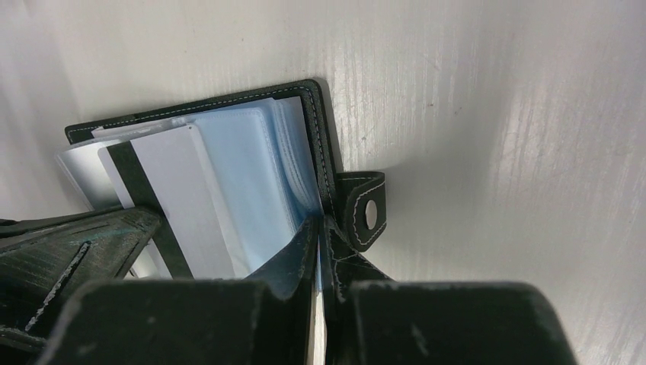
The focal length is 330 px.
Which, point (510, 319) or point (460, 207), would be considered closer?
point (510, 319)

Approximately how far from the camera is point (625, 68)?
3.73 inches

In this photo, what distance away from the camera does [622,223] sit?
10.9 centimetres

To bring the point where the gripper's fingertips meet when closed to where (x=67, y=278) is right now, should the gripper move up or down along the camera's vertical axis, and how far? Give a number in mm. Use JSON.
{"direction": "down", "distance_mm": 31}

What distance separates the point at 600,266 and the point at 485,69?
8.2cm

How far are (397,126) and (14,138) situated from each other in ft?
0.876

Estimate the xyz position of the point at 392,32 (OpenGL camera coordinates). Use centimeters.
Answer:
(2.5, 5.3, -11.5)

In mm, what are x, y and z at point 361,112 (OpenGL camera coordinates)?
(16, 28, -129)

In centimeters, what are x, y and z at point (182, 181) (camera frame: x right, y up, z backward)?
(-7.0, 0.1, -16.5)

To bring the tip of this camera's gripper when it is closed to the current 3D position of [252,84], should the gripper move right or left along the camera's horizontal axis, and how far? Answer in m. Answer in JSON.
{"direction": "left", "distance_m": 0.028}

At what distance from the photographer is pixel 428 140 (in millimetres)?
123

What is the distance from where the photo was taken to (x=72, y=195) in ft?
0.751

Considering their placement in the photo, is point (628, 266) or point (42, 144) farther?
point (42, 144)

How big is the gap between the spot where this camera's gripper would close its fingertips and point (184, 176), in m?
0.071

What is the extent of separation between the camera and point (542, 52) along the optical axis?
0.330 feet

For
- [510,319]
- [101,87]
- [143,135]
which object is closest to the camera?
[510,319]

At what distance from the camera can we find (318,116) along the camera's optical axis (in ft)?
0.432

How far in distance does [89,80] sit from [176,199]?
0.280 ft

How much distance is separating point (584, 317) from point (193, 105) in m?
0.187

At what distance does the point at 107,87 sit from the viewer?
178 mm

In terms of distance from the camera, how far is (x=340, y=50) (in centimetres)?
12.4

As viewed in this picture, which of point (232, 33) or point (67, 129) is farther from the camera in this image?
point (67, 129)

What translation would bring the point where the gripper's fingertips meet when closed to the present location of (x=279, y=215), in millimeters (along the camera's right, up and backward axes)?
(-18, 2, -6)

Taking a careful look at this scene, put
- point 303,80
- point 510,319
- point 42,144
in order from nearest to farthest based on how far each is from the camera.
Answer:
point 510,319 < point 303,80 < point 42,144

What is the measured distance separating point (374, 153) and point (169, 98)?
0.349 ft

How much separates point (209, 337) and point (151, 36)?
166 millimetres

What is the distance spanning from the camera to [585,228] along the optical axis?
0.114 meters
